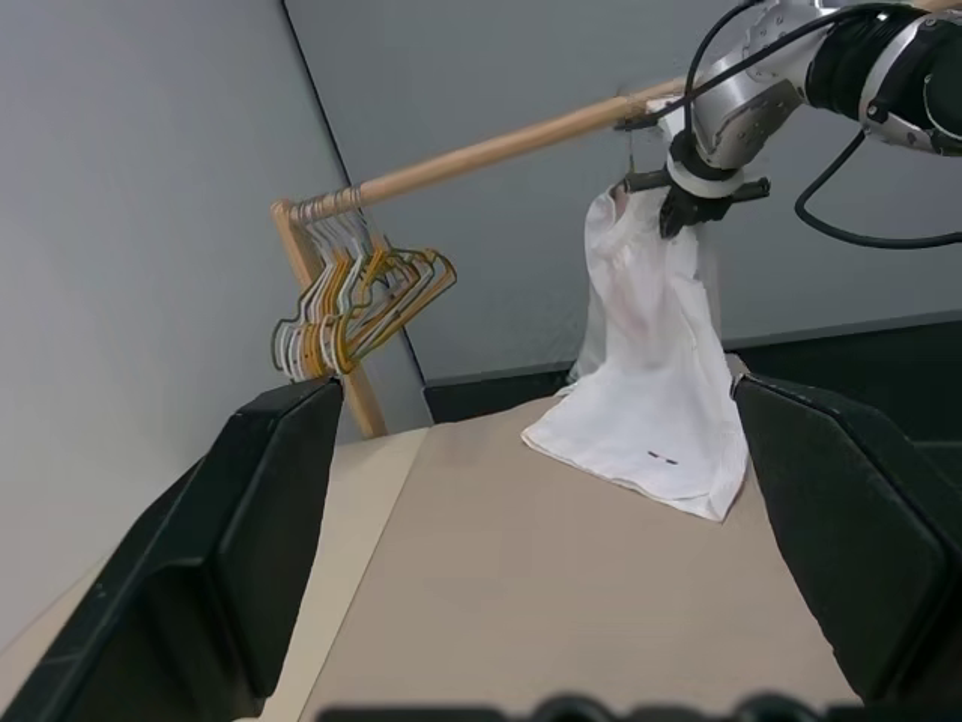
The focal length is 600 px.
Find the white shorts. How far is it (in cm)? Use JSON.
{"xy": [647, 391], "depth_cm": 64.2}
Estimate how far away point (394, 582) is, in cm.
49.8
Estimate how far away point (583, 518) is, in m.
0.50
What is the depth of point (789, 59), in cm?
37.7
